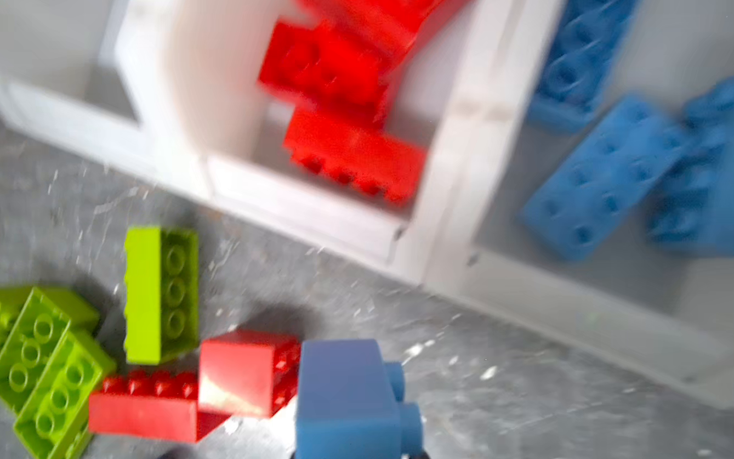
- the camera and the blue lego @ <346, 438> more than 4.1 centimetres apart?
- Yes.
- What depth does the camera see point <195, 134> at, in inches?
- 6.4 inches.
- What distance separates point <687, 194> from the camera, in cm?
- 14.8 centimetres.
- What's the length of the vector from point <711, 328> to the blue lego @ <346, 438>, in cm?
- 15.5 centimetres.
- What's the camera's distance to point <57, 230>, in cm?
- 23.4 centimetres.
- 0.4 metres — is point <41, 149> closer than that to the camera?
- Yes.
